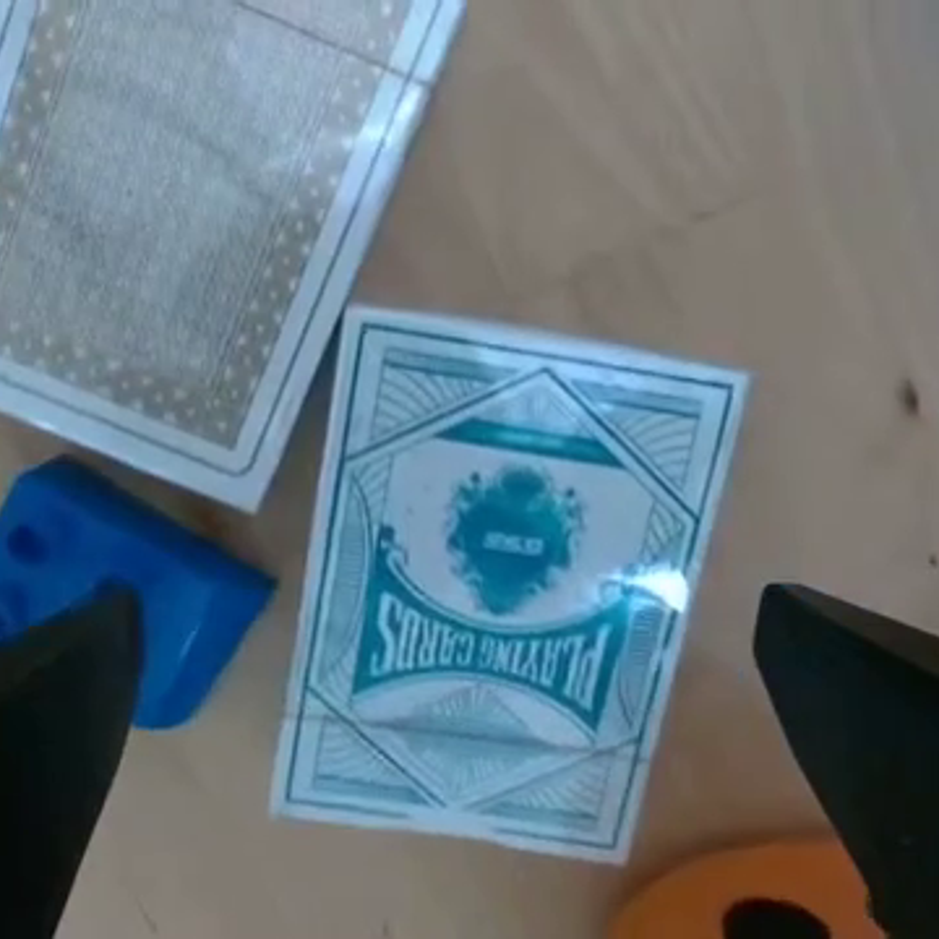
1. For reaching the patterned packet at pixel (168,223), does the small blue brick at pixel (194,611) go up or down in the picture?
Up
2. right or left: where does the orange die have to go to get to the small blue brick at pixel (194,611)?
Left
3. In the frame, is the teal-printed white packet at pixel (507,614) right or left of the jaws?
Right
4. Which direction, right or left, would a robot push the teal-printed white packet at pixel (507,614) to get it to the patterned packet at pixel (168,223)?
Left
5. Quick question: up or down in the image to get the gripper closer to the orange die?
Down
6. Judging by the image, which way, down or up, should the teal-printed white packet at pixel (507,614) go to reach the patterned packet at pixel (168,223)?
Up
